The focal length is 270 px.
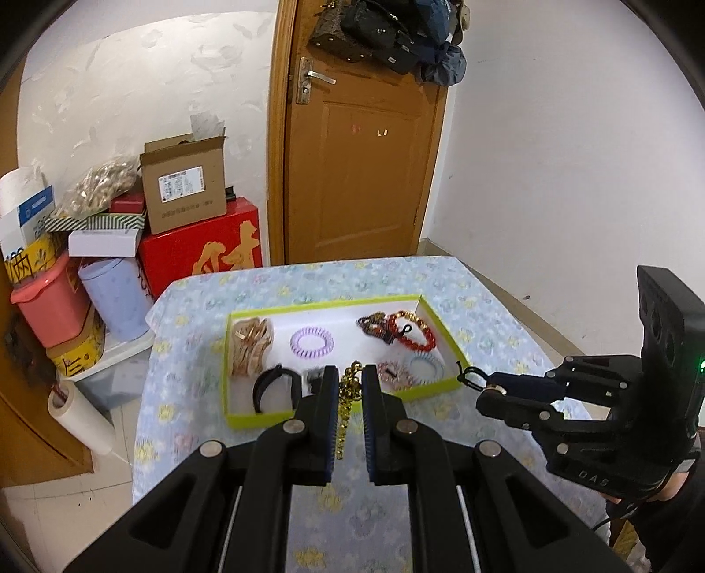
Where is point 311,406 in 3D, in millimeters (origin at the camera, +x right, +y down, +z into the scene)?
(-13, 37, 92)

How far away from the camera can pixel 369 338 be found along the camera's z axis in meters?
0.36

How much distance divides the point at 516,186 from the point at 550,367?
3.563 feet

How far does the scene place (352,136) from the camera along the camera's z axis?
0.94 metres

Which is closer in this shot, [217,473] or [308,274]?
[217,473]

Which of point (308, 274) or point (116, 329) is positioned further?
point (116, 329)

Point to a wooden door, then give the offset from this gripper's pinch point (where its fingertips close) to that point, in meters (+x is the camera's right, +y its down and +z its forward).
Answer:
(353, 132), offset (0.018, -0.715, 0.803)

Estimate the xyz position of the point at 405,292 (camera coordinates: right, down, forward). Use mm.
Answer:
(97, -18, 460)

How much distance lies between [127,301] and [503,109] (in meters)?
1.70

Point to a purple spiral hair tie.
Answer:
(312, 342)

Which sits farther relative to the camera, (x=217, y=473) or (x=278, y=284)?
(x=278, y=284)

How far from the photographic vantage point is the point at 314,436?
78 mm

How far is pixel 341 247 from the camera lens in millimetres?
1273

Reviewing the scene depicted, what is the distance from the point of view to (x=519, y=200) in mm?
1059

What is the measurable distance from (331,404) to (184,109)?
0.94 metres

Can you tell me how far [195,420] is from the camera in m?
0.24

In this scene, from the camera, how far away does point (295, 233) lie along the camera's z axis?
42.28 inches

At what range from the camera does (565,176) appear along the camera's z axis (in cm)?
81.5

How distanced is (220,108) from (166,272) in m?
0.56
